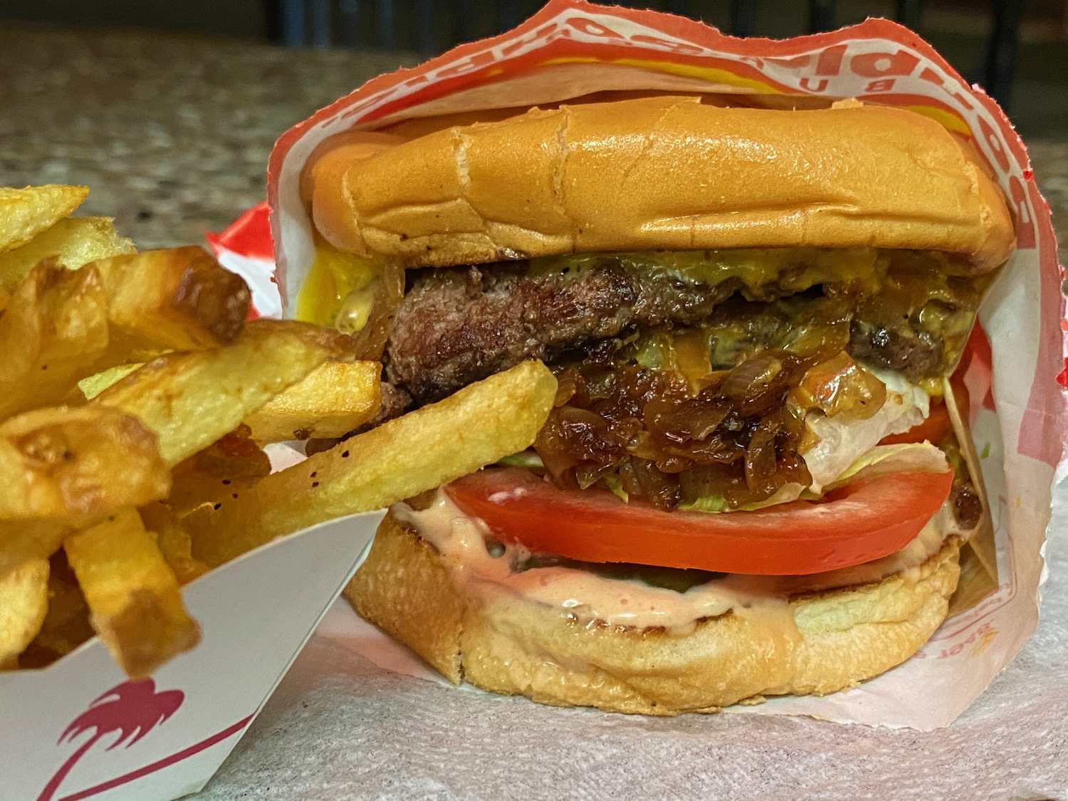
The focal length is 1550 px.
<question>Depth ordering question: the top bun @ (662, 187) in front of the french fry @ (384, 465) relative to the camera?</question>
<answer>No.</answer>
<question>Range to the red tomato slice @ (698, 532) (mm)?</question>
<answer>223 mm.</answer>
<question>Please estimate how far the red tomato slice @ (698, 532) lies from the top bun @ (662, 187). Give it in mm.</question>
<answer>50 mm.</answer>
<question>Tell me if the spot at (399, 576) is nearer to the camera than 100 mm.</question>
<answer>No.</answer>
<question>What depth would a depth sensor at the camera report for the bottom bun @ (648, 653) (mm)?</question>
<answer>226 mm.</answer>
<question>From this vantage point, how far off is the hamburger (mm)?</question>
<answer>230 mm.</answer>
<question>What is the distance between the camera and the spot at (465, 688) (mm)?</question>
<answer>235 mm.</answer>
